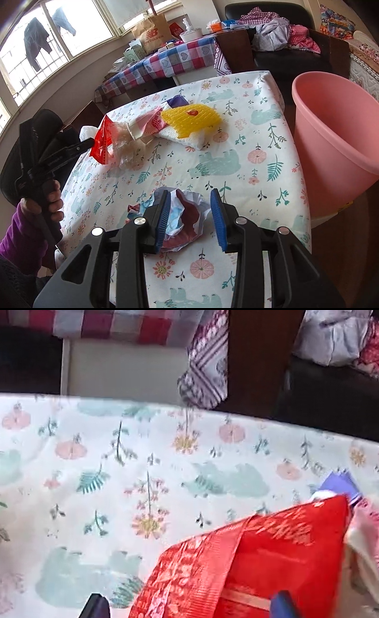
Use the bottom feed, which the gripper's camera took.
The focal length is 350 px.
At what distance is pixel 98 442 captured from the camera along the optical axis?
0.265m

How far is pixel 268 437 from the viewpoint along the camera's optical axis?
314 millimetres

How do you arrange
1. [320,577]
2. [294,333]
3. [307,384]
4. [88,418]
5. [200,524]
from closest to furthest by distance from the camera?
[320,577] < [200,524] < [88,418] < [294,333] < [307,384]

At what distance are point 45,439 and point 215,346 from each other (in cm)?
69.8

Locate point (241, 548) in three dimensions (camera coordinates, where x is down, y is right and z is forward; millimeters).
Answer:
(33, 20, 133)

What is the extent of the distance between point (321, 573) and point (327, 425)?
3.069ft

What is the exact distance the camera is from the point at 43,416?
0.266 metres

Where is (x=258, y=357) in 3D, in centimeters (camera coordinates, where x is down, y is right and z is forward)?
(-28.2, 17.7, 88.7)

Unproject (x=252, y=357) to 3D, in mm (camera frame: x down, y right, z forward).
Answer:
(-280, 162, 889)

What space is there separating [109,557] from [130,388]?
873mm

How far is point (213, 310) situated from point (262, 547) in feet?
2.752

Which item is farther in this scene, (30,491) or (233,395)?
(233,395)

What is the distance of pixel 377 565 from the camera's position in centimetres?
17.8

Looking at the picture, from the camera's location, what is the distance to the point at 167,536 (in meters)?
0.208

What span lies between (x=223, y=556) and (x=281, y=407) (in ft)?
2.874

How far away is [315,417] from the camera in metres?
0.967

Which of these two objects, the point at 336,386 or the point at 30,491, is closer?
the point at 30,491

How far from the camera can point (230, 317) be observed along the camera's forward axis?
0.830m

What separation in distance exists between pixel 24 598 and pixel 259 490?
181 millimetres

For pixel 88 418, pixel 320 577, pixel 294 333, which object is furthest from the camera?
pixel 294 333

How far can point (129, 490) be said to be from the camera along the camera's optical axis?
231 mm

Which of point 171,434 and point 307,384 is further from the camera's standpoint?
point 307,384

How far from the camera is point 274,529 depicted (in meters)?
0.137
